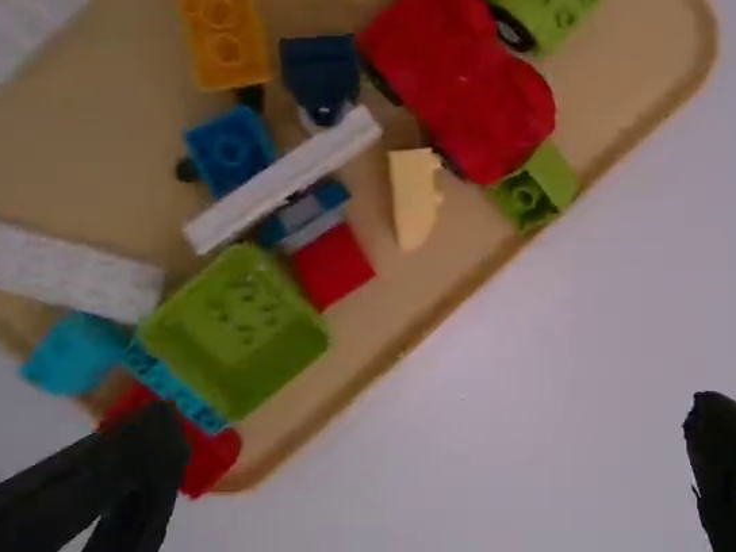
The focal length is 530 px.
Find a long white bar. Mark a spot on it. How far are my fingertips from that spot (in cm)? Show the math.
Where the fingertips would meet: at (439, 424), depth ≈ 9.5 cm
Long white bar: at (283, 180), depth ≈ 23.2 cm
Ahead = object depth - fingertip depth = 23.2 - 9.5 = 13.7 cm
Right of the fingertips ≈ -6.8 cm
Down from the fingertips ≈ -5.7 cm
Straight-line distance = sqrt(ahead^2 + right^2 + down^2) = sqrt(13.7^2 + (-6.8)^2 + (-5.7)^2) = 16.3 cm
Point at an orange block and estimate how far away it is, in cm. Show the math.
Location: (215, 12)
Edge pixels: (185, 17), (253, 1)
Apparent size = sqrt((253 - 185)^2 + (17 - 1)^2) = 70 px
Real size ≈ 3.0 cm
Depth = focal length * real size / apparent size = 530 * 3.0 / 70 = 22.7 cm
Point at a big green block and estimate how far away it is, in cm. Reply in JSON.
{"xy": [237, 329], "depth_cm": 24.5}
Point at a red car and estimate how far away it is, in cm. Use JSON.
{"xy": [459, 71], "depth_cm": 24.6}
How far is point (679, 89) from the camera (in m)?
0.29
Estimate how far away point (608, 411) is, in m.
0.33
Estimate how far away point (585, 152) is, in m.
0.29
